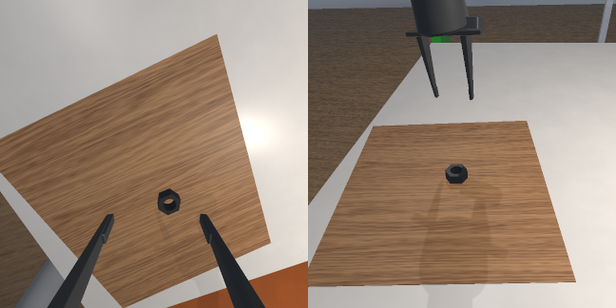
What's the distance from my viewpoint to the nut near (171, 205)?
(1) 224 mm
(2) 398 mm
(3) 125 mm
1
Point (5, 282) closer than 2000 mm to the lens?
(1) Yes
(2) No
1
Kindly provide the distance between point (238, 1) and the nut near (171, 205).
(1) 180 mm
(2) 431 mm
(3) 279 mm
3
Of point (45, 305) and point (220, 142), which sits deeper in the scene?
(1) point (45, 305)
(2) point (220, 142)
1
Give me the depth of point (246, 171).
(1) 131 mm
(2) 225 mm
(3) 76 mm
2
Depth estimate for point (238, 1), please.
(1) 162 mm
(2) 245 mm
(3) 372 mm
1
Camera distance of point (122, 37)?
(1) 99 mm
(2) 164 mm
2
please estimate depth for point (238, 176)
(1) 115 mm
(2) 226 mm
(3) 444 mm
2
